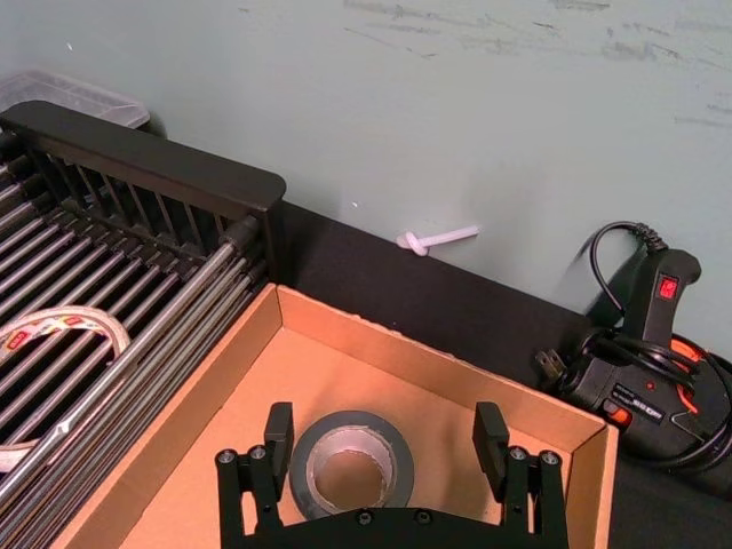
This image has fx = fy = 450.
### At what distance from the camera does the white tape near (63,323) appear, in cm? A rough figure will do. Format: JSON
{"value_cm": 27}

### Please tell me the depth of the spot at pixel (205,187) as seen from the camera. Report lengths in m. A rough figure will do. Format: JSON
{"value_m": 0.26}

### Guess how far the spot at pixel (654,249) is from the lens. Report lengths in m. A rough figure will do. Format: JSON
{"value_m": 0.26}

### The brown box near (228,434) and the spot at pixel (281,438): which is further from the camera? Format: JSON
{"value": "brown box near (228,434)"}

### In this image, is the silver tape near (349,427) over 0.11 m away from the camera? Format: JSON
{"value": true}

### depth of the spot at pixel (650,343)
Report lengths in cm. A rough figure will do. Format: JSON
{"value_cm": 23}

